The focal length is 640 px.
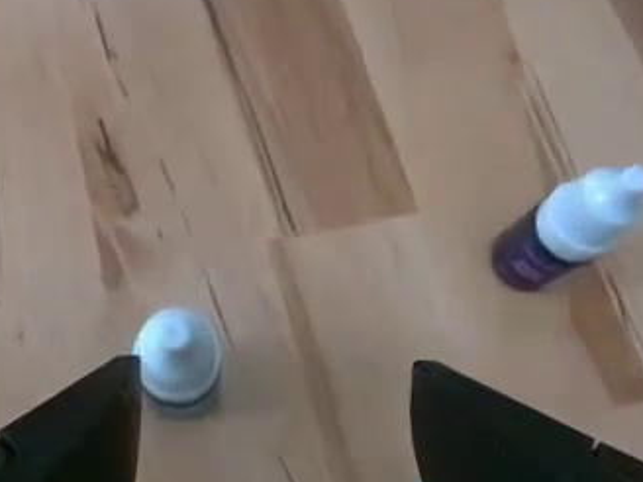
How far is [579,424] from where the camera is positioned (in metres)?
0.168

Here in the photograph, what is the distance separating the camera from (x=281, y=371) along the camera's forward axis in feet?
0.519

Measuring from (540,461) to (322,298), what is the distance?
0.097 metres

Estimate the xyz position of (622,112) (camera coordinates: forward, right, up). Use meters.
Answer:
(0.209, 0.090, 0.038)

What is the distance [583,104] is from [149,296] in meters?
0.143

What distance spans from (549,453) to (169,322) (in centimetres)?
6.9

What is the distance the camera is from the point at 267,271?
168 millimetres

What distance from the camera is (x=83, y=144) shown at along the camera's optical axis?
17.2 cm

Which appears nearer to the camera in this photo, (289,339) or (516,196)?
(289,339)

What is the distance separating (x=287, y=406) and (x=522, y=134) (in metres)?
0.108

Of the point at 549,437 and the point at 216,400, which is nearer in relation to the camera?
the point at 549,437

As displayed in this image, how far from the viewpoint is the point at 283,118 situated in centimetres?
18.7

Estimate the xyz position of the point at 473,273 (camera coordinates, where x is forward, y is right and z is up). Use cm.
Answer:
(17.9, 4.0, -0.9)

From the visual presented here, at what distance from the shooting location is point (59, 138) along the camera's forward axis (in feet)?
0.563

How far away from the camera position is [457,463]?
91mm

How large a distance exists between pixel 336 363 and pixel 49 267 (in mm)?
78

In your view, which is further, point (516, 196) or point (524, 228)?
point (516, 196)

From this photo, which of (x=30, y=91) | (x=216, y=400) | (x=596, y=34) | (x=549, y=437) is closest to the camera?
(x=549, y=437)

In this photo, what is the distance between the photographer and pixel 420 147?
19.1cm

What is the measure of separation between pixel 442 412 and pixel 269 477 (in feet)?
0.222

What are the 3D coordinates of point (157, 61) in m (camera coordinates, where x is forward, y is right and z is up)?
(0.187, -0.049, 0.053)

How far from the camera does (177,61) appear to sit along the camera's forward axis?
0.617 ft

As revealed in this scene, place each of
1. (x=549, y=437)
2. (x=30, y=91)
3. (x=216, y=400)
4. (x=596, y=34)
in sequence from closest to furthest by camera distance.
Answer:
(x=549, y=437)
(x=216, y=400)
(x=30, y=91)
(x=596, y=34)
